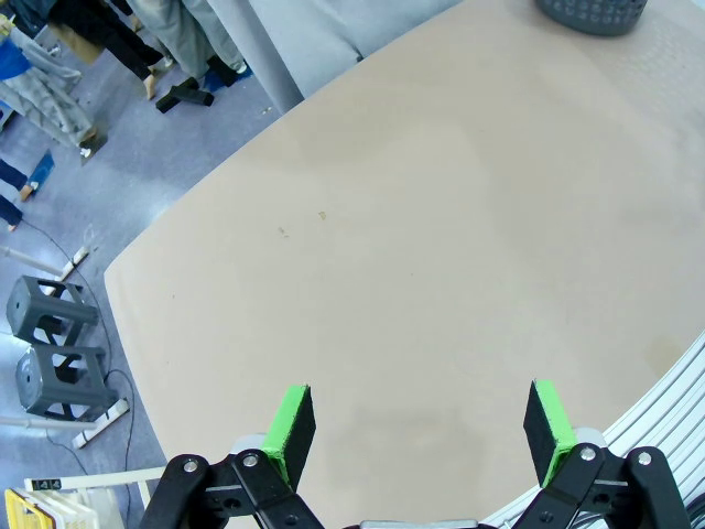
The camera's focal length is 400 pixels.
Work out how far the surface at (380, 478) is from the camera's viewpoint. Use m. approximately 0.391 m
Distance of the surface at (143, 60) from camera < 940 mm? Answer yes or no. no
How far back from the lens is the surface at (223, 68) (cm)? approximately 190.7 cm
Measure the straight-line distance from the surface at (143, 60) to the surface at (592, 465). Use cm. approximately 259.6 cm
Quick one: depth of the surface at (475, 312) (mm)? approximately 411 mm
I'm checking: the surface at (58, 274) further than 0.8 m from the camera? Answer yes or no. yes
